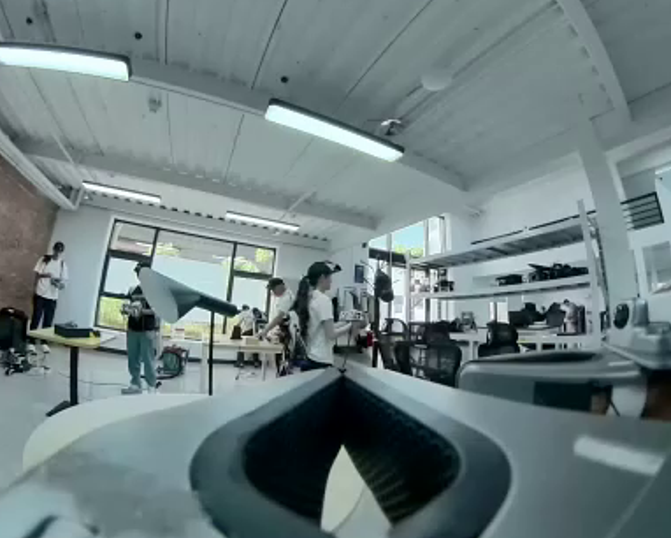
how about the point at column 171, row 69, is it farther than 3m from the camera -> No
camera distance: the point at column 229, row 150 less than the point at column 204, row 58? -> No
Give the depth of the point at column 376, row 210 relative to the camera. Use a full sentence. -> Measured from the camera, the point at column 376, row 210 is 3.90m away.
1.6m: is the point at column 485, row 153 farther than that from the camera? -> Yes
